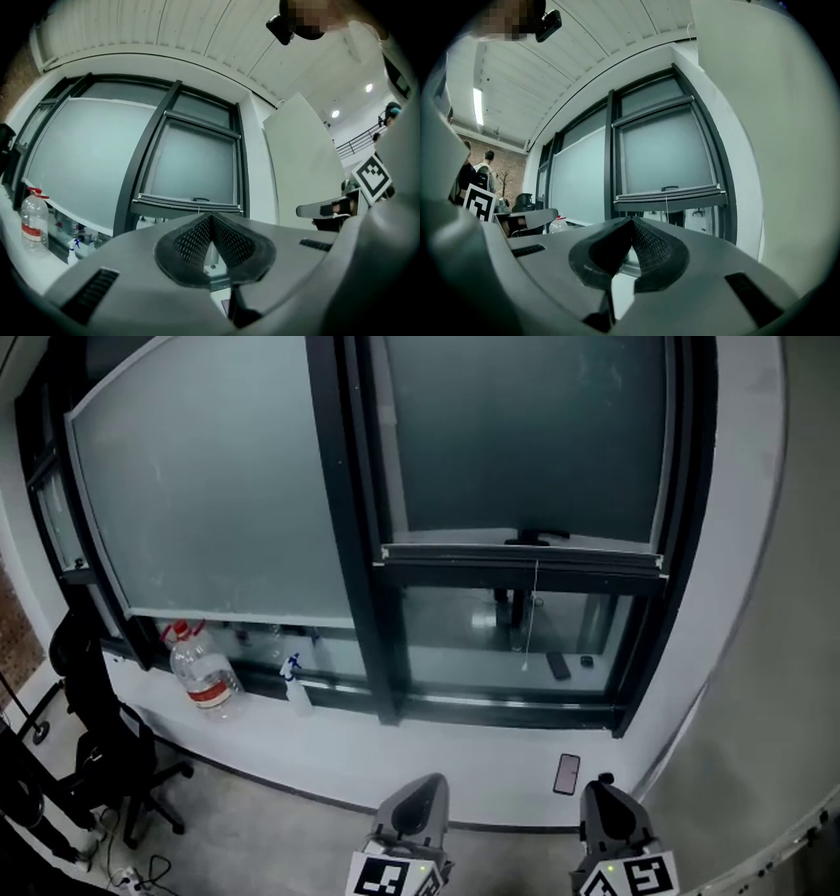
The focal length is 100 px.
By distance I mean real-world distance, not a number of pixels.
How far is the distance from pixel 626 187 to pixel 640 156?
307 millimetres

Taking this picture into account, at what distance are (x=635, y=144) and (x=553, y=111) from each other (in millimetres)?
1939

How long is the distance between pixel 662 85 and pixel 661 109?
0.632 metres

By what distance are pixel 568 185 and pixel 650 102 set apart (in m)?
1.602

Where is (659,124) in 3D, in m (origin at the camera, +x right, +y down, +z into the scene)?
(0.273, -0.421, 0.874)

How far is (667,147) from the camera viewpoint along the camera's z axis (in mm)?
801

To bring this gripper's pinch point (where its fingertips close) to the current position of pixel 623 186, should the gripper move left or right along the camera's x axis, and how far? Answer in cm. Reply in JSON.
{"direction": "left", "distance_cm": 6.6}

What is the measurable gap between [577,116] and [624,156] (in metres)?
1.426

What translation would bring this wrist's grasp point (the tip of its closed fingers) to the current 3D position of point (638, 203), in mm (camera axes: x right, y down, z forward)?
(62, 218, 636)

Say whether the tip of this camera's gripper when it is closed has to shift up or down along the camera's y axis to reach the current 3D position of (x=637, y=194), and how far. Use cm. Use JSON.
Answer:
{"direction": "down", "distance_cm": 15.3}

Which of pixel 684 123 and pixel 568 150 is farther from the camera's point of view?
pixel 568 150

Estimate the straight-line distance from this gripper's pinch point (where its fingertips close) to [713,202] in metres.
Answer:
0.675

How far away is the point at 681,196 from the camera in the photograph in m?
0.618

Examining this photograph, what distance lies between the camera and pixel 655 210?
67.9 centimetres

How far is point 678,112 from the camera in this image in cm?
80.7

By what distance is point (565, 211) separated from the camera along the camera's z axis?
1.261m

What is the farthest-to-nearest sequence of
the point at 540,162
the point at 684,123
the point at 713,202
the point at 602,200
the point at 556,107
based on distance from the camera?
1. the point at 540,162
2. the point at 556,107
3. the point at 602,200
4. the point at 684,123
5. the point at 713,202

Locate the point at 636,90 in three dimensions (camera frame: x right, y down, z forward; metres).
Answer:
(0.074, -1.116, 1.206)

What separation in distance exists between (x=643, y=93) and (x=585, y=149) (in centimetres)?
110.4

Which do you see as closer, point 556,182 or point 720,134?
point 720,134

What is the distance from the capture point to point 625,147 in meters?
1.000

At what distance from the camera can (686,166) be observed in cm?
69.9

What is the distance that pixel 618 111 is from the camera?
1195 mm

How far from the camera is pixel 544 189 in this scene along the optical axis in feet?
5.165

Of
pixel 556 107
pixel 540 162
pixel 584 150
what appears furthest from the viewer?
pixel 540 162

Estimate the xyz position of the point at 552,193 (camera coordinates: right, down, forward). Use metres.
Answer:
(-1.516, 0.471, 1.589)
